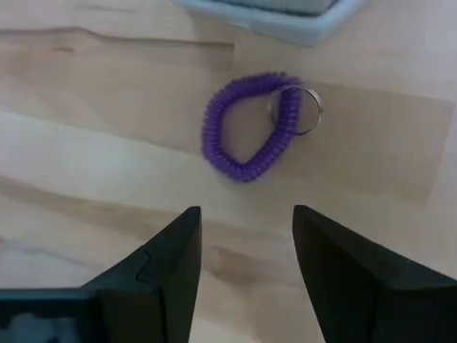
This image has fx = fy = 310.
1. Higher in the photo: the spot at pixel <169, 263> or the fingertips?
the fingertips
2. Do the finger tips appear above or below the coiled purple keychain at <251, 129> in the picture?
below
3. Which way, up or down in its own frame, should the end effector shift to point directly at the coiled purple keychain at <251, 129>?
up
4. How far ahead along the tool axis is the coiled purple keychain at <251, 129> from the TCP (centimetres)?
5.2 centimeters
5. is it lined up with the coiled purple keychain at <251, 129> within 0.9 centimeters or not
no
